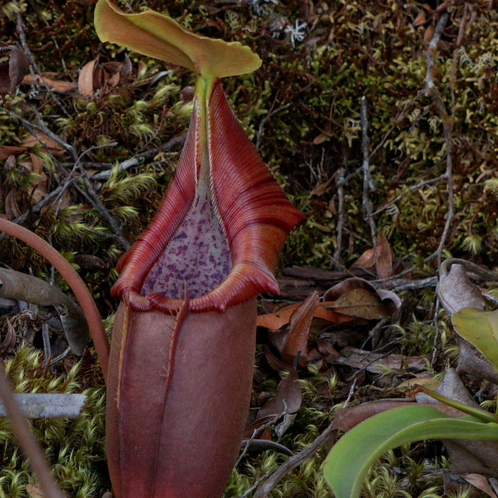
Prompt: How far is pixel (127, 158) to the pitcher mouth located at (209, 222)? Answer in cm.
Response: 7.9

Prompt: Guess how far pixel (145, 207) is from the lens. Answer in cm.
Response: 42.2

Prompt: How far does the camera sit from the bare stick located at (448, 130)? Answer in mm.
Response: 426

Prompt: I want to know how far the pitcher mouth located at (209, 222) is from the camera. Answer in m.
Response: 0.358

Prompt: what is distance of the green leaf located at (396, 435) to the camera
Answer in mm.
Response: 292

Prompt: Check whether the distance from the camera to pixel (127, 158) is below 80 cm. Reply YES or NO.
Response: YES.

